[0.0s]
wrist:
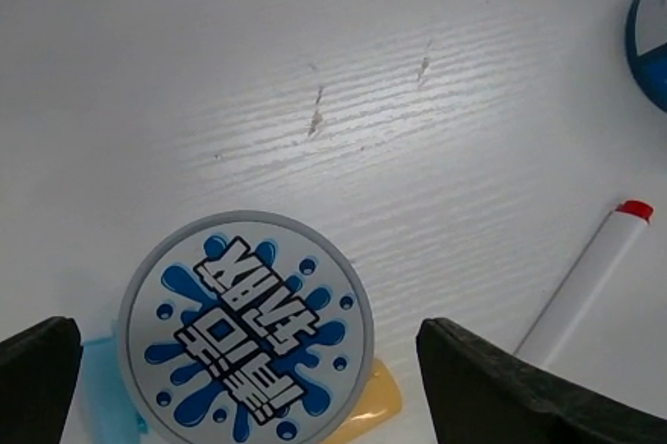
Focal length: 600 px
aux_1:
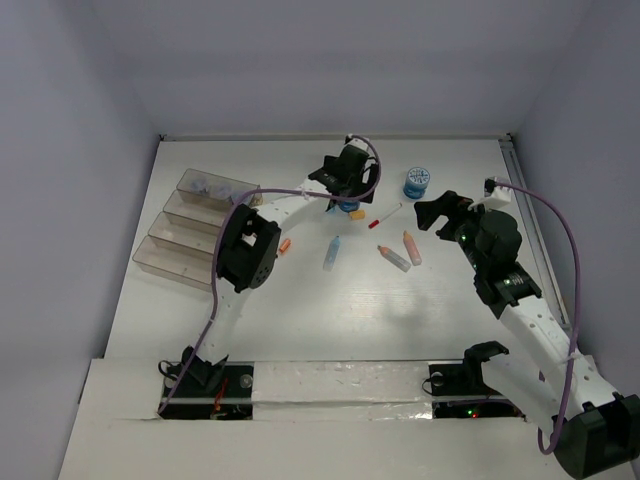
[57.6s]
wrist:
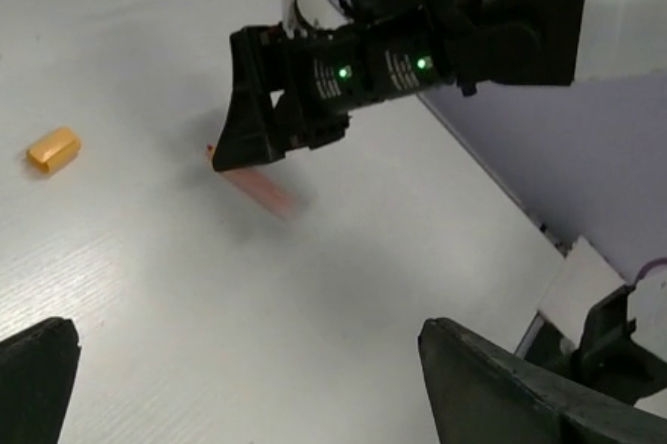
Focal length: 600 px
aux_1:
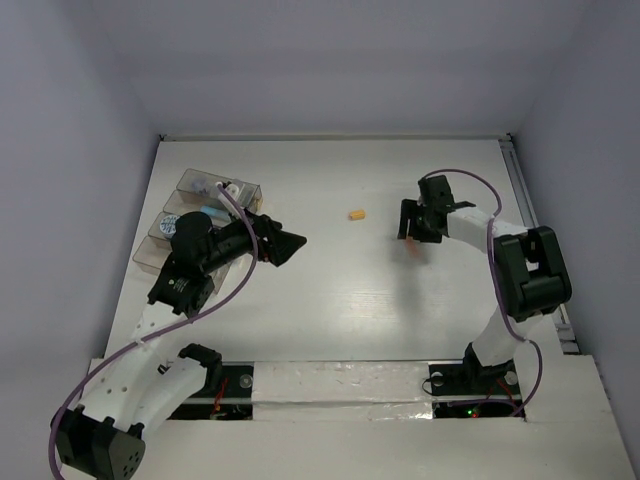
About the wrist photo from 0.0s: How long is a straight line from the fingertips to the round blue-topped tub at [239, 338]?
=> 0.2 inches
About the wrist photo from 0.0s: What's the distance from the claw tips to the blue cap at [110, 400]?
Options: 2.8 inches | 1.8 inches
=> 2.8 inches
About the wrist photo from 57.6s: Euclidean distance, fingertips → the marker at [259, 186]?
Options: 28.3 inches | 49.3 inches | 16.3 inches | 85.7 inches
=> 16.3 inches
